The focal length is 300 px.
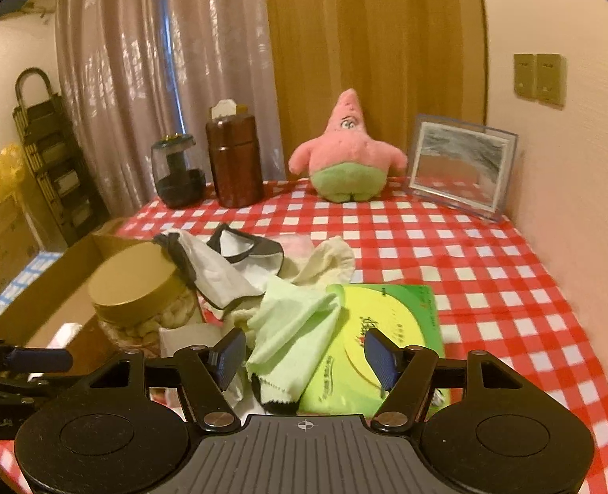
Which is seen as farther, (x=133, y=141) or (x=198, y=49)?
(x=133, y=141)

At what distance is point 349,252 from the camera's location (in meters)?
0.324

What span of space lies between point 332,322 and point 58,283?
478 millimetres

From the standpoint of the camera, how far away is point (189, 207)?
2.134 ft

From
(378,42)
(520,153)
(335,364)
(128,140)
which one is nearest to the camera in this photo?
(335,364)

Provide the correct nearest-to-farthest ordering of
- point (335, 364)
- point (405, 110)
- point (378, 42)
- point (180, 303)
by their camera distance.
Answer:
1. point (335, 364)
2. point (180, 303)
3. point (378, 42)
4. point (405, 110)

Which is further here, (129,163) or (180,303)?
(129,163)

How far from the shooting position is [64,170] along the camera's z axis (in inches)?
63.78

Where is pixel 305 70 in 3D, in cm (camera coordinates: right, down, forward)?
(0.4, -40.3, 58.7)

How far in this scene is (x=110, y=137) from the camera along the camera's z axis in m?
1.616

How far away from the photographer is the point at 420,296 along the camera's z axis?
23.3 cm

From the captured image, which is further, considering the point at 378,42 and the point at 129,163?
the point at 129,163

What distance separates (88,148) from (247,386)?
2314 millimetres

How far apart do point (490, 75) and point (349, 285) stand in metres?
0.631

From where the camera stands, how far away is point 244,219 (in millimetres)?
572

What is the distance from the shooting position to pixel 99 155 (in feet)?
5.638

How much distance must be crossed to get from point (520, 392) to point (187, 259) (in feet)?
0.781

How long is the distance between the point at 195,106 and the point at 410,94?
1.318 meters

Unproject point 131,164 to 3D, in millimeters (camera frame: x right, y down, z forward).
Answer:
(-1161, -571, 1702)

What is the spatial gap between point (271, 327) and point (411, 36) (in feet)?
2.150

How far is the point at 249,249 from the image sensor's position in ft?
1.136

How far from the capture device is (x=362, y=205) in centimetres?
57.1

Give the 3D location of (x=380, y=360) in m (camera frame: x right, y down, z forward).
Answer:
(0.031, 0.045, 0.111)
